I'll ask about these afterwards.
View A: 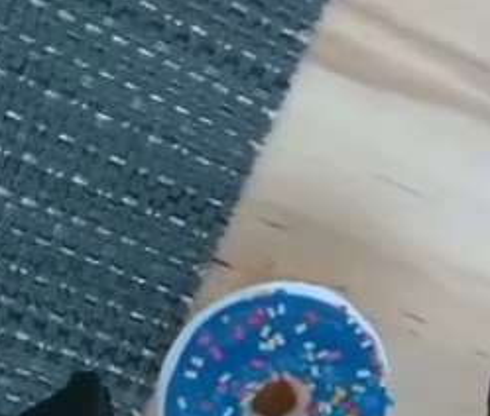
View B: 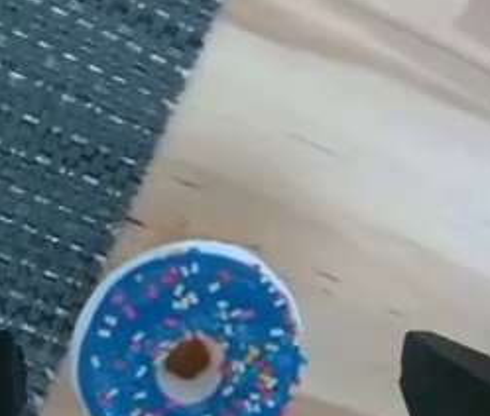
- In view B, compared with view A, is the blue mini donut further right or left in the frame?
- Left
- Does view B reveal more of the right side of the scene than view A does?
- Yes
